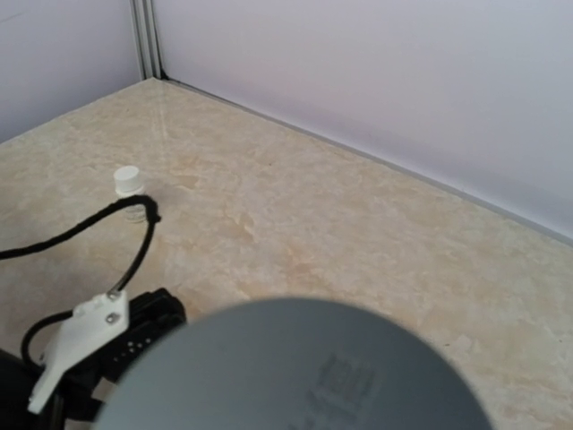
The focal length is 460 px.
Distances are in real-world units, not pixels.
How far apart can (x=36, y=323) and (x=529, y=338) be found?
450mm

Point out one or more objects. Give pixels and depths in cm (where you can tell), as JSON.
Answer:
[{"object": "small white-capped vial", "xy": [127, 181], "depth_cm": 47.6}, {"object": "grey cap", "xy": [295, 366]}]

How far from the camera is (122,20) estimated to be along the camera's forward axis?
80.9cm

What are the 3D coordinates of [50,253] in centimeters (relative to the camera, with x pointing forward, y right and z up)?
(46.8, -25.4, -4.2)

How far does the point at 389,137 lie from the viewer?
62.4 cm

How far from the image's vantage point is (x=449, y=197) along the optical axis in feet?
1.789

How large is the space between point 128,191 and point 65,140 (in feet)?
0.870

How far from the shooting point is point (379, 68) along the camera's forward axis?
57.9 centimetres

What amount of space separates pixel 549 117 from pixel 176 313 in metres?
0.450

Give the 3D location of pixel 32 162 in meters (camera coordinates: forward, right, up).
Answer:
(0.617, -0.365, 0.077)

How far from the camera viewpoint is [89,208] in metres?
0.531

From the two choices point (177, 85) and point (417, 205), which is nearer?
point (417, 205)

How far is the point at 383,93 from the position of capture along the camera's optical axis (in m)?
0.595

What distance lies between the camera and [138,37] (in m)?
0.845

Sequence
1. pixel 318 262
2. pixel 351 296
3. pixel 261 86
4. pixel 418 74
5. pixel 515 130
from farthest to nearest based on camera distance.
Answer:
pixel 261 86 → pixel 418 74 → pixel 515 130 → pixel 318 262 → pixel 351 296

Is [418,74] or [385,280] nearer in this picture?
[385,280]

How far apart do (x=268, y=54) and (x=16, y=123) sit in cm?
45.1

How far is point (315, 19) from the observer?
0.603 metres
